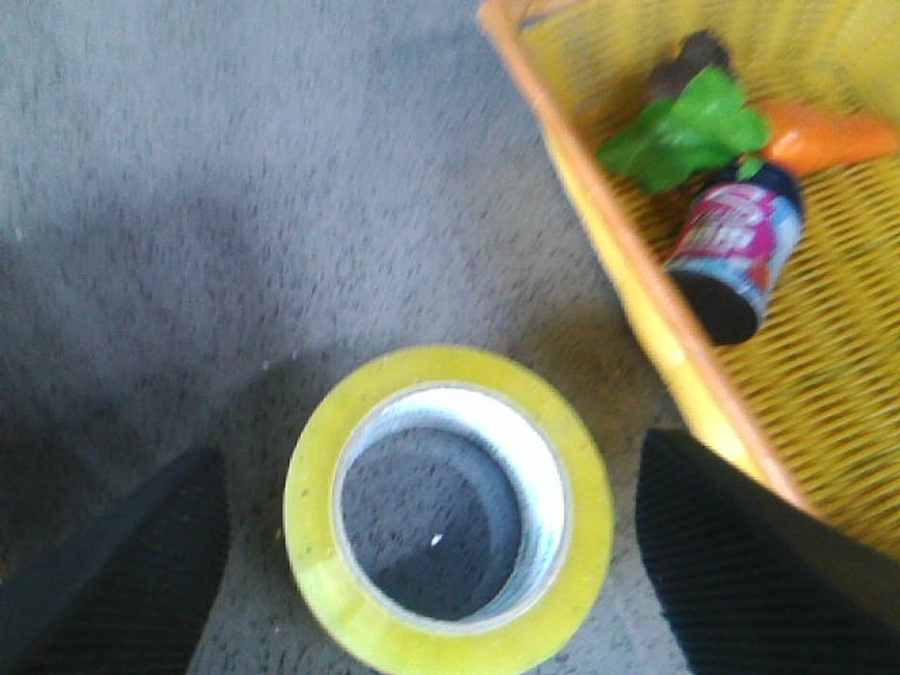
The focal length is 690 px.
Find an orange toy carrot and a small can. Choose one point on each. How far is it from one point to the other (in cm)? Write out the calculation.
Orange toy carrot: at (813, 139), depth ~ 33.6 cm
Small can: at (741, 232), depth ~ 30.4 cm
Offset across the image ~ 6.7 cm
Depth offset = 33.6 - 30.4 = 3.2 cm
Total distance = sqrt(offset across the image**2 + depth offset**2) = sqrt(6.7**2 + 3.2**2) = 7.4 cm
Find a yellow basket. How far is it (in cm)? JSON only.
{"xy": [798, 404], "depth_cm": 31.2}
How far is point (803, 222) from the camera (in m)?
0.359
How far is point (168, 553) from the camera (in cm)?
8.6
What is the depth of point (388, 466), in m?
0.287
